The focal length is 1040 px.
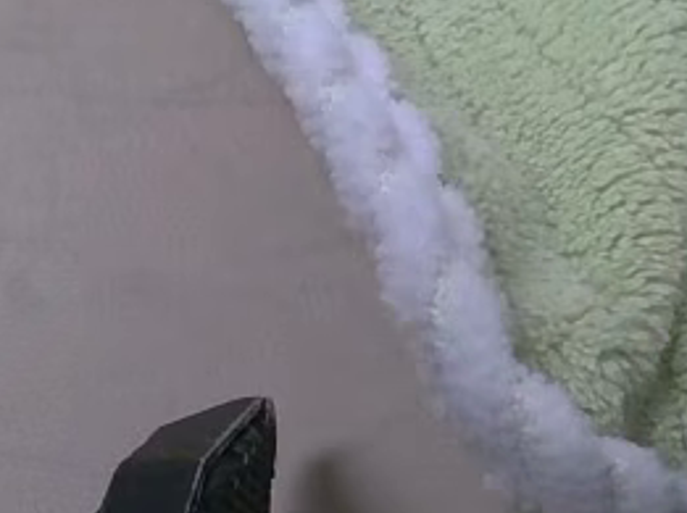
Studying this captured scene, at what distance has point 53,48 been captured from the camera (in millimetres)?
125

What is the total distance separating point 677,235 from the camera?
0.349 feet

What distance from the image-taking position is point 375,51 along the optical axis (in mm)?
120

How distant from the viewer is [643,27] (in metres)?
0.117

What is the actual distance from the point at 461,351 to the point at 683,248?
0.027m

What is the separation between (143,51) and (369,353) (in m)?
0.045

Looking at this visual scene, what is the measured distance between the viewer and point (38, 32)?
0.414ft

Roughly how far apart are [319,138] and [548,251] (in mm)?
28

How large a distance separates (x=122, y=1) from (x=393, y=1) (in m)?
0.032

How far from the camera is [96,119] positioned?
0.123 m

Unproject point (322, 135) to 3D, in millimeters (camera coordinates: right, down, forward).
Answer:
(-2, -13, 116)

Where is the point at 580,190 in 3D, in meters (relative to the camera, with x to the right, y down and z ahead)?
(0.025, -0.007, 0.109)

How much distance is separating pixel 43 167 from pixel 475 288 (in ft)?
0.172

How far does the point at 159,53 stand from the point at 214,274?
0.028 m

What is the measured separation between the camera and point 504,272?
10.9 centimetres

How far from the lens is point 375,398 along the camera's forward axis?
10.9cm

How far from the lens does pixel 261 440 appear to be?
0.308 feet

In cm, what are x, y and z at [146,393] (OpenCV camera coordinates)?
(-2.1, 1.5, 11.3)
